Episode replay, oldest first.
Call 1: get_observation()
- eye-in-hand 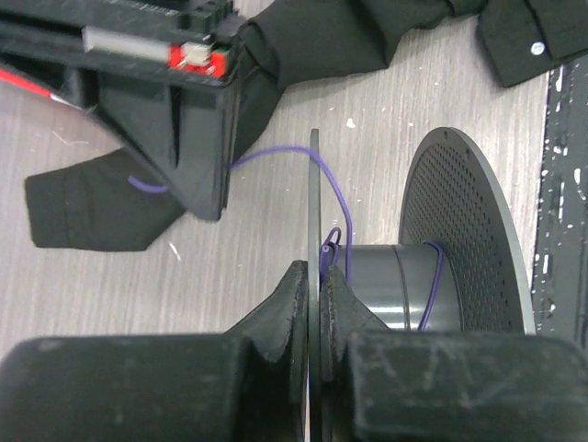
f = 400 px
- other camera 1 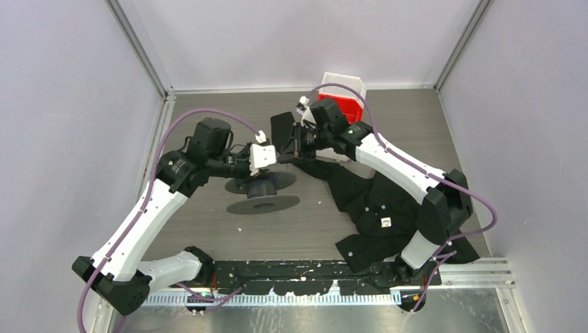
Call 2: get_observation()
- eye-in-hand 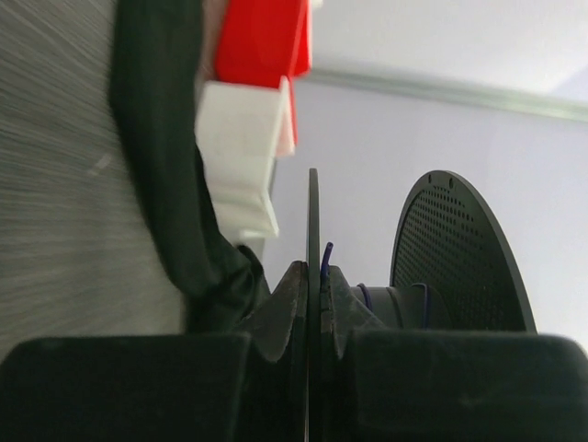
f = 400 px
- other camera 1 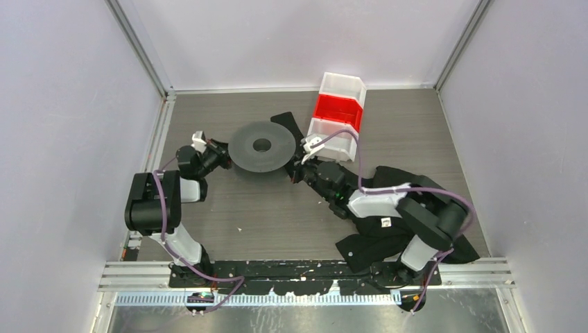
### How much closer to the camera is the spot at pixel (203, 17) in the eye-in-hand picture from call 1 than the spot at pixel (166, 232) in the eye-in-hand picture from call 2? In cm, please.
17.8 centimetres.

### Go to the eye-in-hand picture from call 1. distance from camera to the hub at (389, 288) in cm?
17.4 centimetres.

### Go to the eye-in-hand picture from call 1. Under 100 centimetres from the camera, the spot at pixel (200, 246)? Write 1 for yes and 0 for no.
1

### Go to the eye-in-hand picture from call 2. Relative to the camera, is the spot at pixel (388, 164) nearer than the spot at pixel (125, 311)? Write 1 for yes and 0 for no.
0

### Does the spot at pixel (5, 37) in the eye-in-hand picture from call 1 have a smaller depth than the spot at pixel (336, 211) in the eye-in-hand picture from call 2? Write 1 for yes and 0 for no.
1

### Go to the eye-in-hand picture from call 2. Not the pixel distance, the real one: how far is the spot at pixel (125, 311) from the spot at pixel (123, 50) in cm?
17.6 centimetres.

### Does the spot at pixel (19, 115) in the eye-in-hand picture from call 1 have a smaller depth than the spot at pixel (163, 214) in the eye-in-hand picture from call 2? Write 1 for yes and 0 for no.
0

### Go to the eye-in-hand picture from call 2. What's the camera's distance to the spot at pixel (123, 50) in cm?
23.7 centimetres.

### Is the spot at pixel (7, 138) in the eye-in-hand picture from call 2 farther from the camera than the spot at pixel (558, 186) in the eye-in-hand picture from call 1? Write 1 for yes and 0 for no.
0

